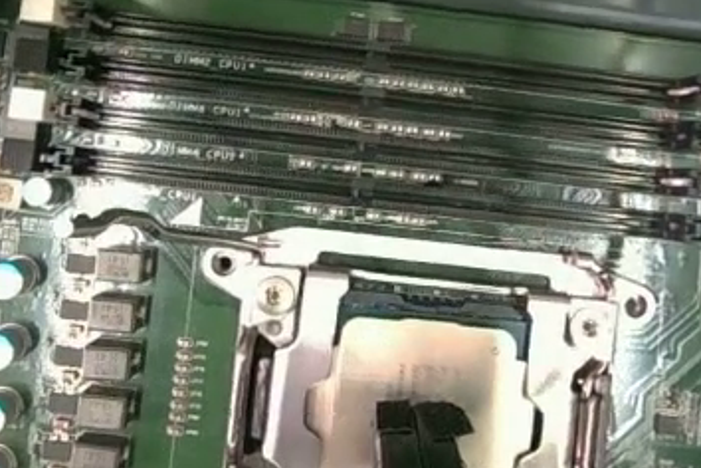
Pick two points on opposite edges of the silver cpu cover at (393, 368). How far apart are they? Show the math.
Real size ≈ 8.2 cm
Opposite edges: (234, 372), (609, 363)
Size in pixels = sqrt((609 - 234)^2 + (372 - 363)^2) = 375 px
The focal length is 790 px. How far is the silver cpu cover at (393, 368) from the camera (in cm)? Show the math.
Depth = focal length * real size / size in pixels = 790 * 8.2 / 375 = 17.3 cm
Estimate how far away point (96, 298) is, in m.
0.17
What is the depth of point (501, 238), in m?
0.18
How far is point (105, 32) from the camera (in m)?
0.17
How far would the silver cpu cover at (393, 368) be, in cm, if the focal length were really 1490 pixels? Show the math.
Depth = focal length * real size / size in pixels = 1490 * 8.2 / 375 = 32.6 cm
